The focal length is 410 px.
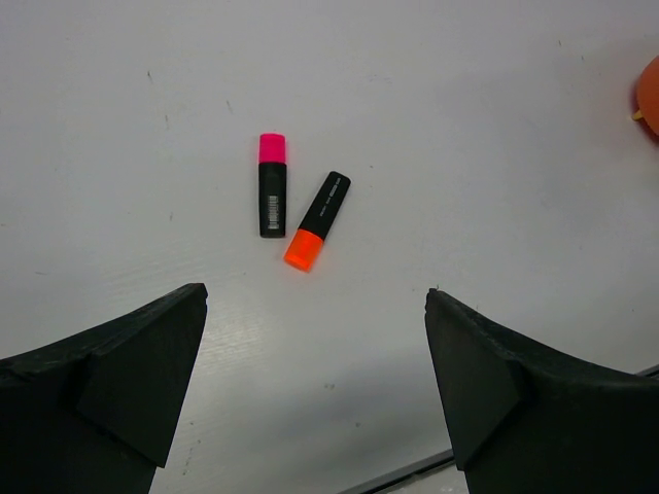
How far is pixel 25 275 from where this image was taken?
33.9cm

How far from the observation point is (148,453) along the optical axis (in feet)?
0.34

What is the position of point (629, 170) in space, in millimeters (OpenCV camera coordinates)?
(360, -97, 479)

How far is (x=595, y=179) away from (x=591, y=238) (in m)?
0.08

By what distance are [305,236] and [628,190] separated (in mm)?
391

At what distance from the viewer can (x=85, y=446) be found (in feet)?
0.26

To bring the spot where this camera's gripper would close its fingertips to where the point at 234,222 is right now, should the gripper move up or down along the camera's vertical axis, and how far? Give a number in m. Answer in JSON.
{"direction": "up", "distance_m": 0.043}

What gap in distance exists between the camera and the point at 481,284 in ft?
1.33

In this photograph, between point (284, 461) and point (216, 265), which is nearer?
point (284, 461)

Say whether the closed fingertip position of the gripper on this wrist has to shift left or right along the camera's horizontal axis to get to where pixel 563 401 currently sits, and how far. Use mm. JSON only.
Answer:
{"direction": "right", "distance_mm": 41}

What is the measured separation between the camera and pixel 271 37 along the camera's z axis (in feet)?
1.48

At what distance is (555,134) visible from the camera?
0.48 m

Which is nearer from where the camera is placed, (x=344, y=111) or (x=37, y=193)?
(x=37, y=193)

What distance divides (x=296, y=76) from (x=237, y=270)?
22.5 cm

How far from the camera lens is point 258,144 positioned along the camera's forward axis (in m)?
0.41

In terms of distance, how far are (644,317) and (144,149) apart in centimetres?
54.1

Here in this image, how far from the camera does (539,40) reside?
1.697 ft

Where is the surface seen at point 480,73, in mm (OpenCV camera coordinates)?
(182, -214, 484)

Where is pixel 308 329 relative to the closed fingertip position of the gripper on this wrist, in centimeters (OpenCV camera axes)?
(-1.3, 5.4, 21.5)

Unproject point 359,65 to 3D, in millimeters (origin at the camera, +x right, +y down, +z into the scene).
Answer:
(35, -211, 458)

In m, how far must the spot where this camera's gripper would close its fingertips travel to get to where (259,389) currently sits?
0.23

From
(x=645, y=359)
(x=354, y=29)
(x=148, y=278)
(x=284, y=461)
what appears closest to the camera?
(x=284, y=461)

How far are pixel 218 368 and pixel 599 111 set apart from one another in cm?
53.4

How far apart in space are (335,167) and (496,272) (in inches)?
7.76

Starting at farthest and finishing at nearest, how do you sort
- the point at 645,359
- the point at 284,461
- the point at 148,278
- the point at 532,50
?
the point at 532,50 → the point at 645,359 → the point at 148,278 → the point at 284,461

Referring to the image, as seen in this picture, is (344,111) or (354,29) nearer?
(344,111)

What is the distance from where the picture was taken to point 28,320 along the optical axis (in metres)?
0.33
